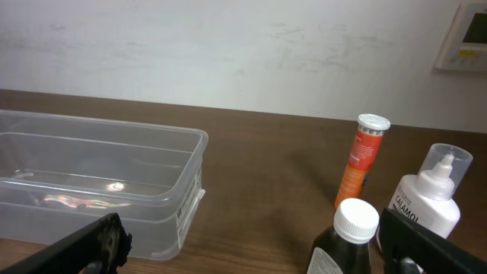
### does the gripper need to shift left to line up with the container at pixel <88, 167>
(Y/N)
Y

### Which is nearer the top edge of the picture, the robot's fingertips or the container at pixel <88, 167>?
the container at pixel <88, 167>

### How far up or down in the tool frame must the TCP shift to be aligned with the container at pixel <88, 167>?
down 12.0 cm

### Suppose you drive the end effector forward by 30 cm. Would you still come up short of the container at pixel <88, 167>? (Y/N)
N

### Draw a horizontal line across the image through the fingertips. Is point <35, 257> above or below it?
below

